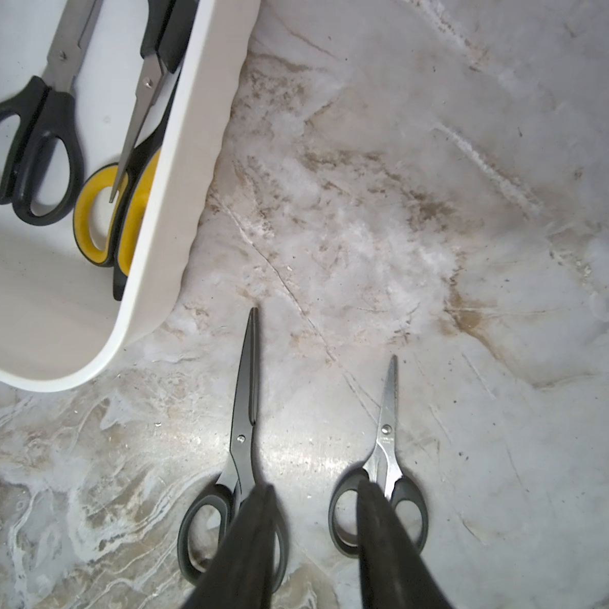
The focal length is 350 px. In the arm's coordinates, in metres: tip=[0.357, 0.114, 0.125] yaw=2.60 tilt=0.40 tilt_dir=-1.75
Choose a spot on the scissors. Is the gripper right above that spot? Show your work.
Scissors: pixel (43, 105)
Where the gripper would land: (347, 378)
Gap right in the image ≈ -0.179 m
Gap up in the image ≈ 0.148 m
Image right, in the arm's axes = (cos(yaw), sin(yaw)) = (cos(2.60), sin(2.60)) = (-0.857, 0.516)
Image up, in the arm's axes = (-sin(yaw), cos(yaw)) = (-0.516, -0.857)
Move = gap right * image right + gap up * image up = -0.179 * (-0.857, 0.516) + 0.148 * (-0.516, -0.857) = (0.077, -0.219) m
New position = tip + move = (0.357, 0.114) + (0.077, -0.219) = (0.434, -0.105) m
Distance to move = sqrt(0.077^2 + (-0.219)^2) = 0.232 m
Lined up (within 0.02 m)? 0.232 >= 0.02, so no
